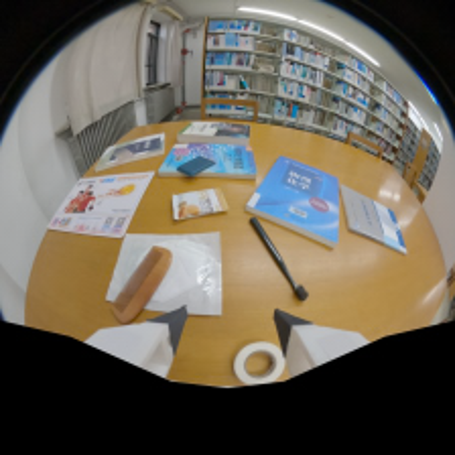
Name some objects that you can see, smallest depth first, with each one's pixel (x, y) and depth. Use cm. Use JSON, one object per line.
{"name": "white tape roll", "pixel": [263, 346], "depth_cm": 18.3}
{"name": "black toothbrush", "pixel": [299, 291], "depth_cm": 23.1}
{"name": "brown wooden comb", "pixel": [143, 283], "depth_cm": 23.5}
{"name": "clear plastic bag", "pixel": [193, 277], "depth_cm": 25.2}
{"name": "white printed flyer", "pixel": [98, 206], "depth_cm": 34.6}
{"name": "blue book", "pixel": [295, 196], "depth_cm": 37.9}
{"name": "blue book", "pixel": [232, 161], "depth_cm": 45.3}
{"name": "wooden chair", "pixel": [206, 102], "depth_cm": 92.7}

